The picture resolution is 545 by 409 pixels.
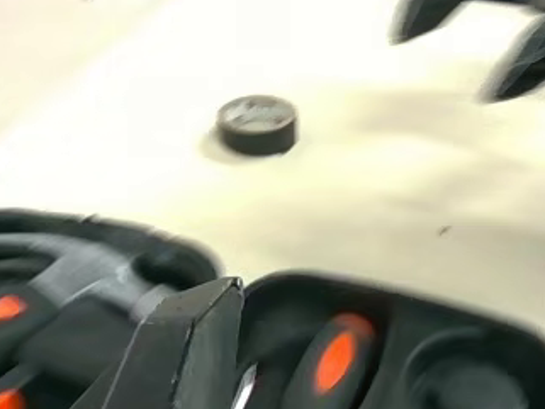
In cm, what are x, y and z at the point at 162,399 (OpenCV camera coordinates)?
(-1.1, 2.0, 6.8)

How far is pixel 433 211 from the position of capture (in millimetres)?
371

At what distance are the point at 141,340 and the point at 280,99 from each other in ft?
1.285

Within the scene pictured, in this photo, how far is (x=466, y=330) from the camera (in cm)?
26.8

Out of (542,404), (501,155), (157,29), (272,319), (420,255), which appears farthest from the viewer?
(157,29)

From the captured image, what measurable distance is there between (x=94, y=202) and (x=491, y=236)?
21.8 cm

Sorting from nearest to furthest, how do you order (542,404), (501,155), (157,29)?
(542,404) → (501,155) → (157,29)

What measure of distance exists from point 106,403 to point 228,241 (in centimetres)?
28.3

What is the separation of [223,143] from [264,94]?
7.2 centimetres

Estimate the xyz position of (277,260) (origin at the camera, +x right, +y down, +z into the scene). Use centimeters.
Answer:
(0.3, 2.8, 33.9)

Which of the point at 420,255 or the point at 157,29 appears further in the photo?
the point at 157,29

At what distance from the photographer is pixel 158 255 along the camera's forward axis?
31.3 cm

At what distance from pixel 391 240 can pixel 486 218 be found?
0.194 feet

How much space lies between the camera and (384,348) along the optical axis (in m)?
0.262

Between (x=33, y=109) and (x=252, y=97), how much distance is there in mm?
148

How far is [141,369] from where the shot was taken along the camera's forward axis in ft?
0.238

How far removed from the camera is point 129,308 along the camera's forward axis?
28.6cm

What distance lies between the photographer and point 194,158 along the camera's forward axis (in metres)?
0.420

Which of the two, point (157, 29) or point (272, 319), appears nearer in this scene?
point (272, 319)

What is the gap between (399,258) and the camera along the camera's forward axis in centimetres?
33.8

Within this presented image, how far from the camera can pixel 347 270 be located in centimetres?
33.2

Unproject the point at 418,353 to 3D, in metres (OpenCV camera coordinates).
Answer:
(0.058, 0.059, 0.259)
